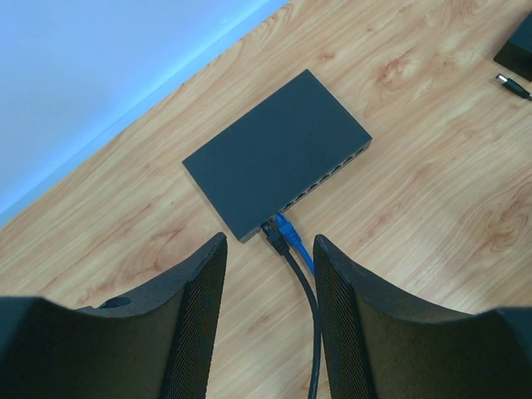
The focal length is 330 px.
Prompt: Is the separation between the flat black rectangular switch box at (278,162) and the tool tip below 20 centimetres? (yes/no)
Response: yes

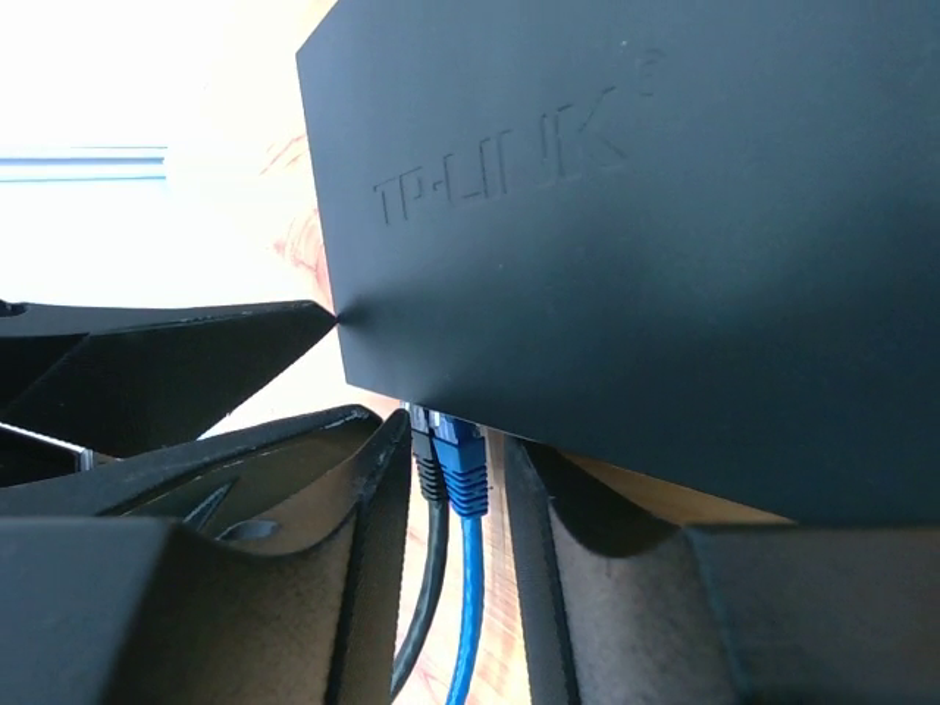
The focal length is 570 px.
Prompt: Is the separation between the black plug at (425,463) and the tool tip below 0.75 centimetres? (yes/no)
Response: no

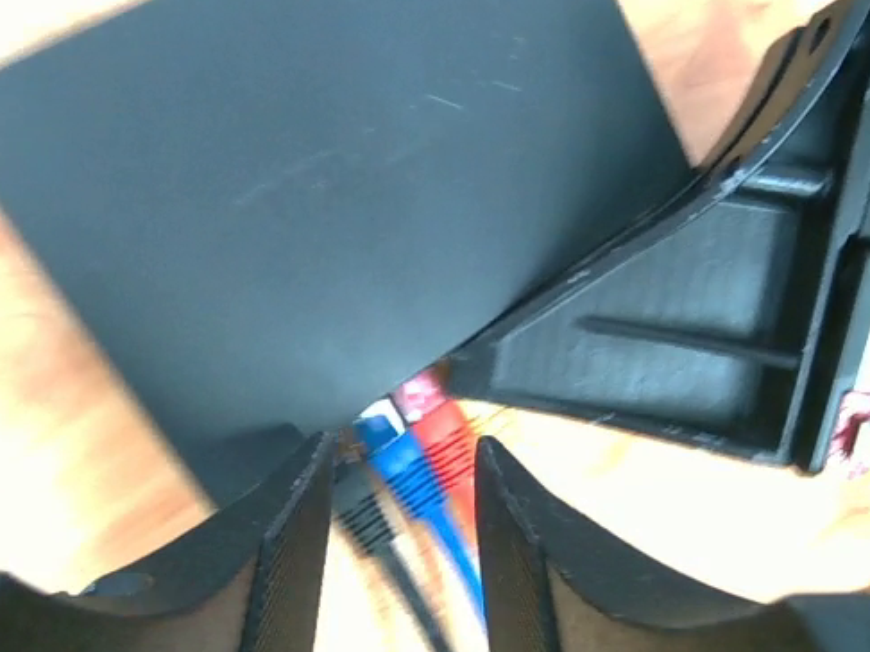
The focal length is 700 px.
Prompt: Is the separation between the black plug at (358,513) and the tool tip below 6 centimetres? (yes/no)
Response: yes

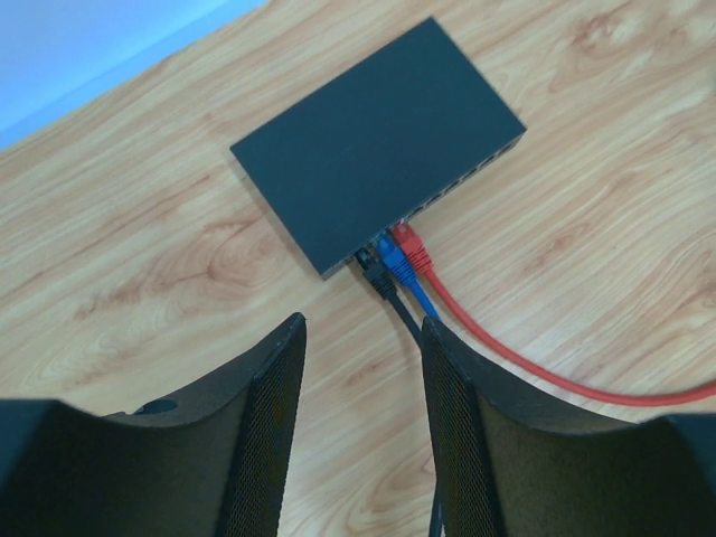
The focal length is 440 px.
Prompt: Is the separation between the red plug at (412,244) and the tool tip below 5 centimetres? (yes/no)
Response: no

